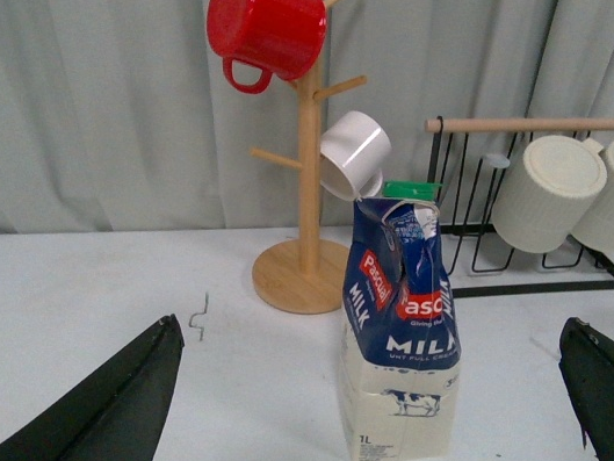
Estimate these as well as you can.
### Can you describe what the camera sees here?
A milk carton stands on a white surface in front of a wooden mug tree with mugs hanging from it. To the right is a black wire rack with a wooden rail and pale mugs, and a light grey curtain hangs behind everything. Dark gripper fingers show at the lower left and right edges.

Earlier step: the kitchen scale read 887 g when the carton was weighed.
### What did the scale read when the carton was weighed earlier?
The scale read 887 g.

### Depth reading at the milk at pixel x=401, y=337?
25.8cm.

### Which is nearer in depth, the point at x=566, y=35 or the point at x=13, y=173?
The point at x=566, y=35.

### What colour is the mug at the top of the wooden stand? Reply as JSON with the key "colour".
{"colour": "red"}

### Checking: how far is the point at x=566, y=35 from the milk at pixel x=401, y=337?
40.8cm.

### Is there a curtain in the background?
Yes, there is.

